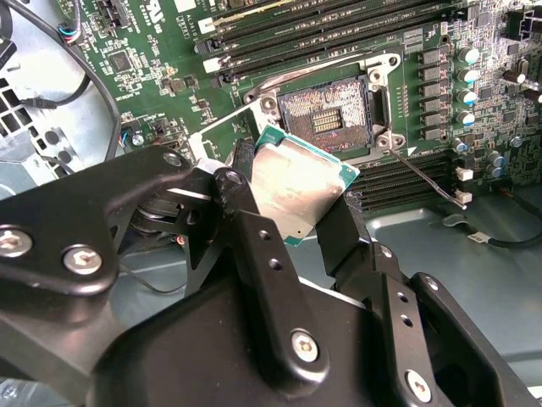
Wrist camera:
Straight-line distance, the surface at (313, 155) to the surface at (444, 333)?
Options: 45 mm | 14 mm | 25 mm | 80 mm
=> 80 mm
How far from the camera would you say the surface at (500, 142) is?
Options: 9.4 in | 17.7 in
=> 9.4 in
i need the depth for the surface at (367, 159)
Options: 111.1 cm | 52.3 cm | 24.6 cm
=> 24.6 cm
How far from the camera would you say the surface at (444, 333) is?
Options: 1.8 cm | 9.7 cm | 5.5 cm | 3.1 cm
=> 9.7 cm
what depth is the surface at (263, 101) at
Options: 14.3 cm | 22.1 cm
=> 22.1 cm
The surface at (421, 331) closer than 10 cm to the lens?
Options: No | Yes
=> Yes
